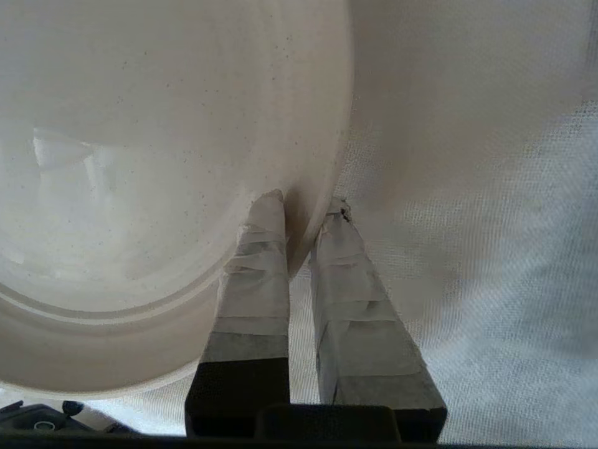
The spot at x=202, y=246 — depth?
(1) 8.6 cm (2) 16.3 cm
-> (2) 16.3 cm
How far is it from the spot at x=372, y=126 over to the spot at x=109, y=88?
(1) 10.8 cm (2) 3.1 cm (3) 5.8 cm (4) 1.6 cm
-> (1) 10.8 cm
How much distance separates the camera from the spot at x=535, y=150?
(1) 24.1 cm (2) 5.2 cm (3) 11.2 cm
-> (3) 11.2 cm
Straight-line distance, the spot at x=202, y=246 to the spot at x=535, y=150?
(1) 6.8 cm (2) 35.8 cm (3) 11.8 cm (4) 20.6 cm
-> (3) 11.8 cm
